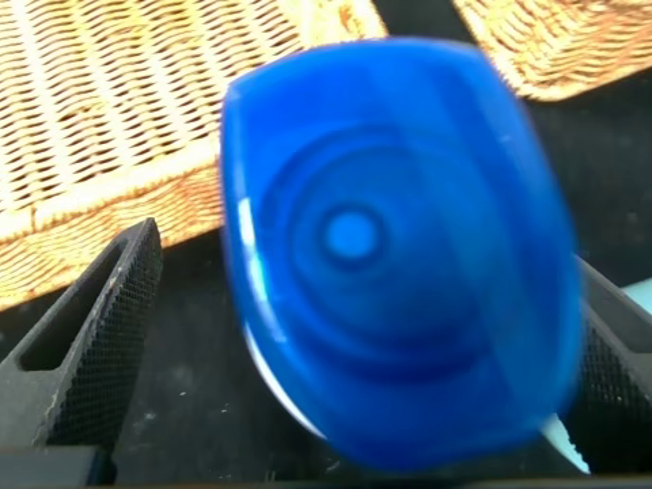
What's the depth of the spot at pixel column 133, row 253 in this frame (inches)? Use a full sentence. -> From the lens, the spot at pixel column 133, row 253 is about 3.8 in away.
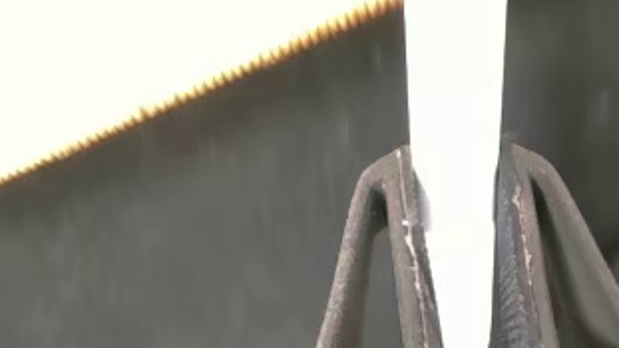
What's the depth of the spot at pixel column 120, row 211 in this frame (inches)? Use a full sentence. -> From the lens, the spot at pixel column 120, row 211 is about 10.4 in away.
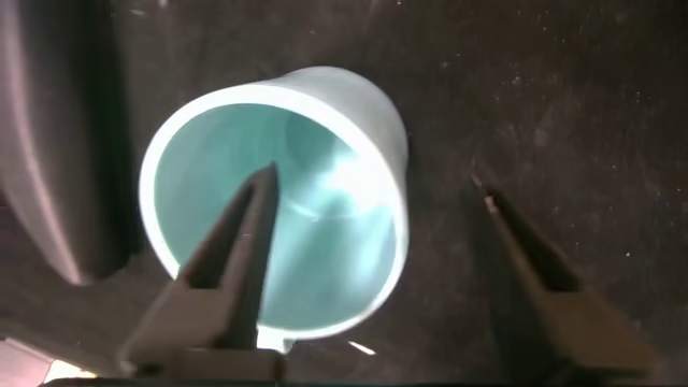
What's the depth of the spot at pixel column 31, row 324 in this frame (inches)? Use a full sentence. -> From the lens, the spot at pixel column 31, row 324 is about 12.3 in away.
